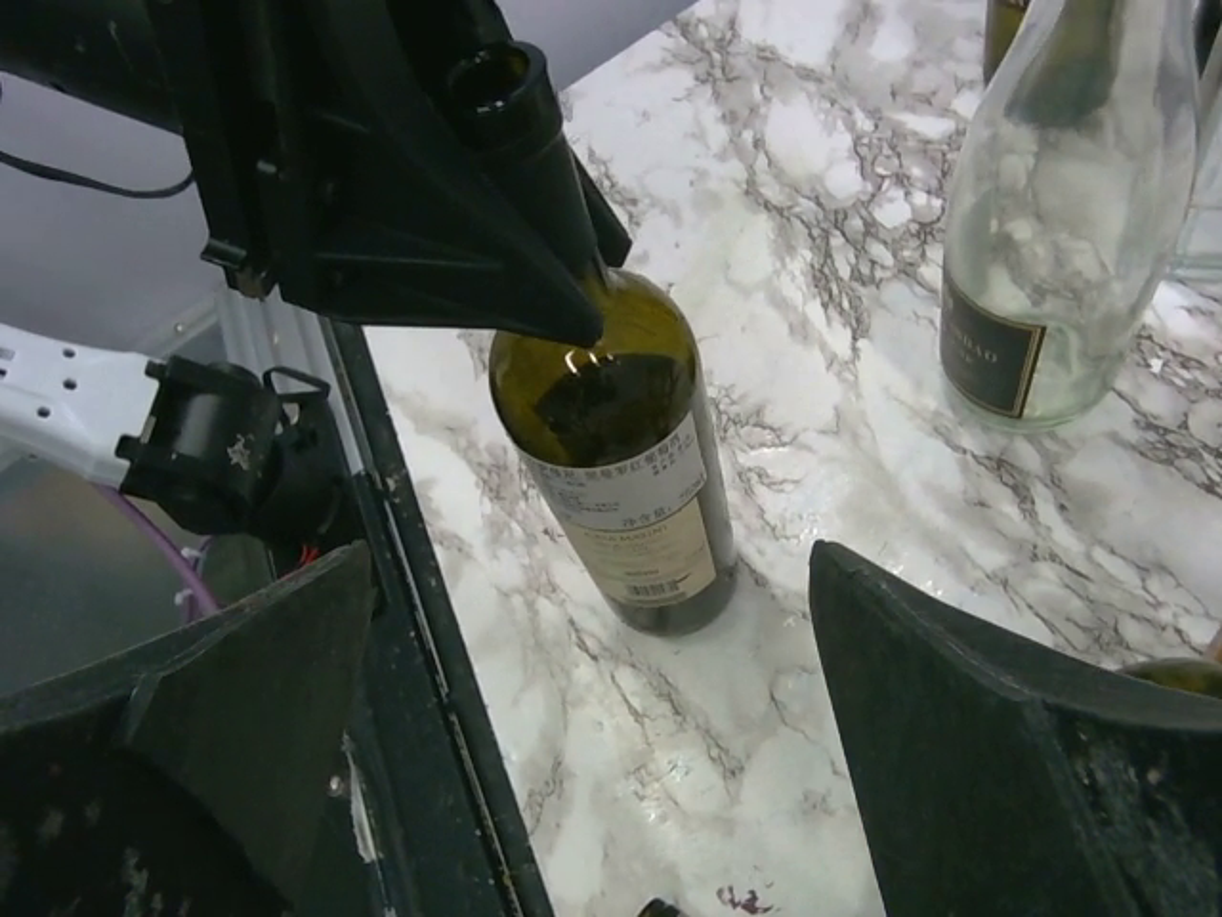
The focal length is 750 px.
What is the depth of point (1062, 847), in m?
0.065
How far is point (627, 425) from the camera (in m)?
0.239
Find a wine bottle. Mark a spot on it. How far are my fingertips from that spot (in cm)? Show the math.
Where the fingertips would meet: at (587, 562), depth ≈ 14.9 cm
Wine bottle: at (608, 425), depth ≈ 23.8 cm
Ahead = object depth - fingertip depth = 23.8 - 14.9 = 8.9 cm
Right of the fingertips ≈ 0.3 cm
Down from the fingertips ≈ -3.2 cm
Straight-line distance = √(ahead² + right² + down²) = √(8.9² + 0.3² + (-3.2)²) = 9.5 cm
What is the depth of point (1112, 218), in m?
0.245
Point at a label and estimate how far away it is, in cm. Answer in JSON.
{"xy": [990, 352], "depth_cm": 32.4}
